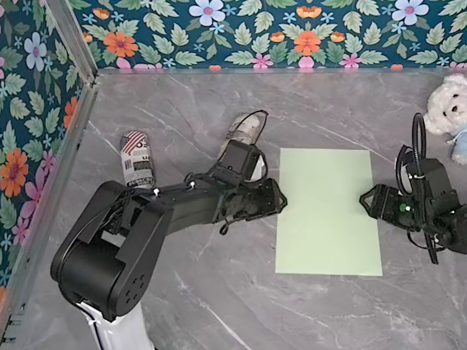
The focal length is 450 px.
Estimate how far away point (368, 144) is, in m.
1.077
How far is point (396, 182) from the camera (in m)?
0.816
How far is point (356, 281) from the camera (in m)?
0.876
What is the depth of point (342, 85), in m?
1.207
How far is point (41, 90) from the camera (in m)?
1.055
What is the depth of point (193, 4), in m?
1.104
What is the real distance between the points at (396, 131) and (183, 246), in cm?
56.4
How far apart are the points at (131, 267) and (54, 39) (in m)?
0.823
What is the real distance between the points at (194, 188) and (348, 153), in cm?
50.1
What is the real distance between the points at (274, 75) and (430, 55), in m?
0.424
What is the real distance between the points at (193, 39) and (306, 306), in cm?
70.1
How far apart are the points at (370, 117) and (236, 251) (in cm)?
46.8
